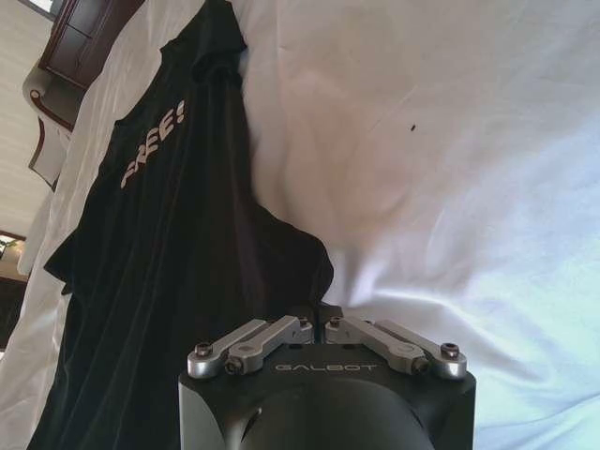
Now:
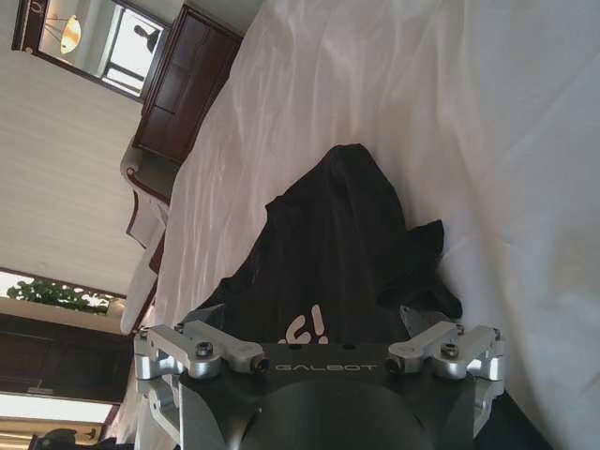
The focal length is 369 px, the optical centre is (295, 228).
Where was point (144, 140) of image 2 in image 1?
[53, 62]
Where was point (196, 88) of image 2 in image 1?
[117, 14]
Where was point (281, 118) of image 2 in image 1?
[181, 14]
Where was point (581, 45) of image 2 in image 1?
out of view
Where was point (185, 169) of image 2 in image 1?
[95, 84]
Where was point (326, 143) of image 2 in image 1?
hidden
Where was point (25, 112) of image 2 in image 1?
out of view
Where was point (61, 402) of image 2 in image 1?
out of view
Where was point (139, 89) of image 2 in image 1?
[48, 5]
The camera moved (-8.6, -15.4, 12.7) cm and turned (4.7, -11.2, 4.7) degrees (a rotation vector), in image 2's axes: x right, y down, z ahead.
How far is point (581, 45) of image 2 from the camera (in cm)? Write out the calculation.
In image 1: out of view, so can't triangulate
Depth ≈ 23.1 cm
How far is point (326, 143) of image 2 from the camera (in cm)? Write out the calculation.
In image 1: hidden, so can't triangulate
Depth ≈ 50.5 cm
